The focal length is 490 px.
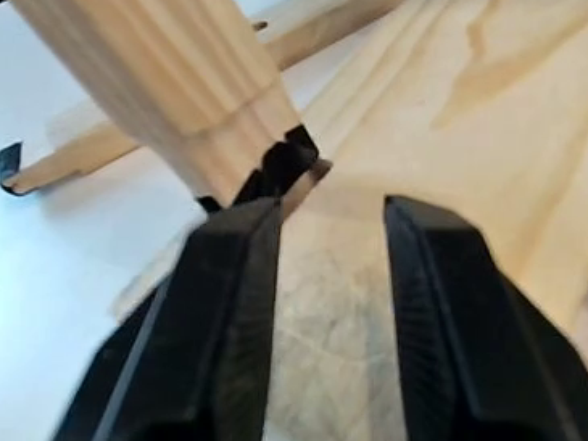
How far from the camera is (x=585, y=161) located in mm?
123

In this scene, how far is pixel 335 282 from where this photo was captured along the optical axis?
0.121 m

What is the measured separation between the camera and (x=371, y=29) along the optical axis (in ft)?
0.818

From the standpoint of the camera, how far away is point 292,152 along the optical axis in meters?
0.145

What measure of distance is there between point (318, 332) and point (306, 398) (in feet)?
0.049

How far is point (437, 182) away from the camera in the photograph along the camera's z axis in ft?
0.437

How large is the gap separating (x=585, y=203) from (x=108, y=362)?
0.357ft

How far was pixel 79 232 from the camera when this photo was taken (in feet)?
0.692

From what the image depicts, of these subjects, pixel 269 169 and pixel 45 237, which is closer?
pixel 269 169

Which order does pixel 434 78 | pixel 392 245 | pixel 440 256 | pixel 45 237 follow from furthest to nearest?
pixel 45 237, pixel 434 78, pixel 392 245, pixel 440 256

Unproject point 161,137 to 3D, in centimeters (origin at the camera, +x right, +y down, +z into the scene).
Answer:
(-3.3, -2.1, 12.3)

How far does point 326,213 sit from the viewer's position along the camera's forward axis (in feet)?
0.455

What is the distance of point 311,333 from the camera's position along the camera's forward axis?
0.114m

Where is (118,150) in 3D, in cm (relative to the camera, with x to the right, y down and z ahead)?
(-8.5, -3.4, 24.1)

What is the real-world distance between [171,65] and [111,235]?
0.357 feet

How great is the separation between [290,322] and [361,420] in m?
0.029

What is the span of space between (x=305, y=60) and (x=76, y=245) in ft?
0.459

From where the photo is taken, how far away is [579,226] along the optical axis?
11.2 centimetres

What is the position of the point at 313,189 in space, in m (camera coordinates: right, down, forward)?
(0.006, -0.010, 0.147)

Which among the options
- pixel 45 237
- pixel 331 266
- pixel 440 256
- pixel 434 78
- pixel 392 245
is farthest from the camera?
pixel 45 237

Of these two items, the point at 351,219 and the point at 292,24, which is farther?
the point at 292,24
